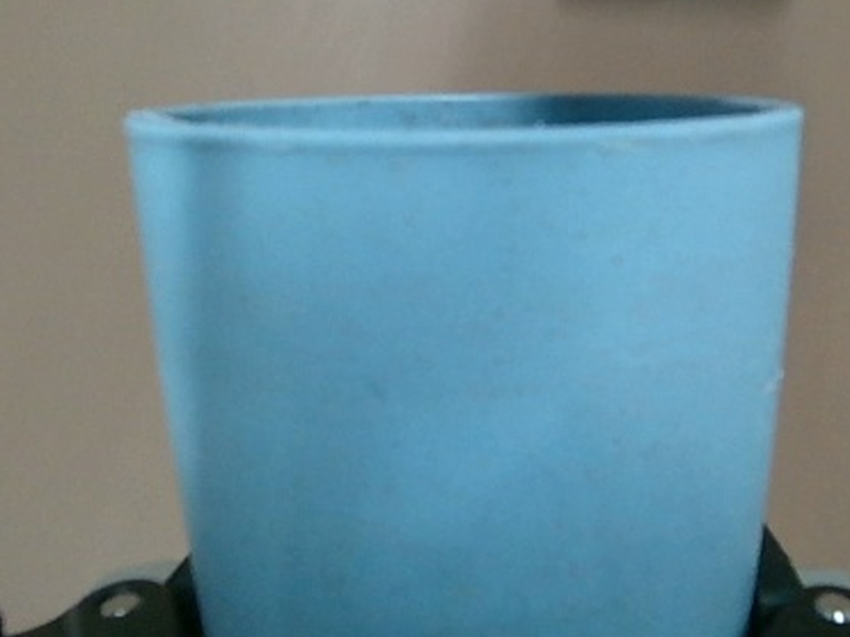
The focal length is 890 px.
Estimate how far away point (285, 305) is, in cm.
9.2
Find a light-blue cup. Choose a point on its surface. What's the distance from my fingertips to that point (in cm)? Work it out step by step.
Where the fingertips would meet: pixel (501, 538), depth ≈ 16.4 cm
Light-blue cup: pixel (470, 331), depth ≈ 9.0 cm
Ahead = object depth - fingertip depth = 9.0 - 16.4 = -7.4 cm
Right of the fingertips ≈ 0.2 cm
Down from the fingertips ≈ -4.9 cm
Straight-line distance = √(ahead² + right² + down²) = √((-7.4)² + 0.2² + (-4.9)²) = 8.9 cm
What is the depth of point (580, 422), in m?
0.097
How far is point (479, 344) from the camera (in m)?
0.091
